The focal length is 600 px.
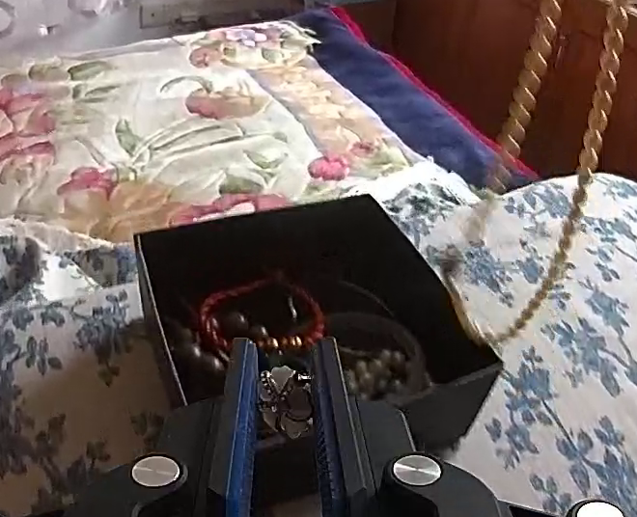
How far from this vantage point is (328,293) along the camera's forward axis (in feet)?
1.050

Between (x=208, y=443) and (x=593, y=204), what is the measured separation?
1.423 ft

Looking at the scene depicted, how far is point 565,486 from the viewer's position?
256 mm

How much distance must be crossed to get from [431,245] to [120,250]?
1.403 ft

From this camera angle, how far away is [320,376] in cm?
10.9

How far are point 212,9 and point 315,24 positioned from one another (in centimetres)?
75.9

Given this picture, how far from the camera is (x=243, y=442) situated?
90 mm

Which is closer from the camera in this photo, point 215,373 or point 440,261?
point 215,373

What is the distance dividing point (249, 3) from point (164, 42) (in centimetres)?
88.8

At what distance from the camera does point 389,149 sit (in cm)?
103.7

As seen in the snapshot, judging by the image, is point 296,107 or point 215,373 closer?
point 215,373

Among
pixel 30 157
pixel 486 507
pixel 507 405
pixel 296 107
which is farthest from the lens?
pixel 296 107

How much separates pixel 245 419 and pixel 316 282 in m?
0.227

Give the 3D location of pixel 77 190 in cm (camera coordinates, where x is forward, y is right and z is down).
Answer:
(84.1, -36.3, -9.9)

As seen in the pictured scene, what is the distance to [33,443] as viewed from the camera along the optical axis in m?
0.243

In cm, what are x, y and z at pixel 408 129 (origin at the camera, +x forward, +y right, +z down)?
(110.6, 17.4, -24.3)

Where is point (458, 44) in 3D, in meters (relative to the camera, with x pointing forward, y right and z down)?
(1.721, 0.442, -0.653)

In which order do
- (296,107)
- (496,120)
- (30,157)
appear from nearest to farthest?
(30,157)
(296,107)
(496,120)

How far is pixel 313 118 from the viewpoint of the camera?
1.107 meters

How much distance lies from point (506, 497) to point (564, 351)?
4.20 inches

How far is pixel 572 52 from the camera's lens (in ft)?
4.518

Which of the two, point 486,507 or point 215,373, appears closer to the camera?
point 486,507

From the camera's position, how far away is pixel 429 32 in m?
1.805
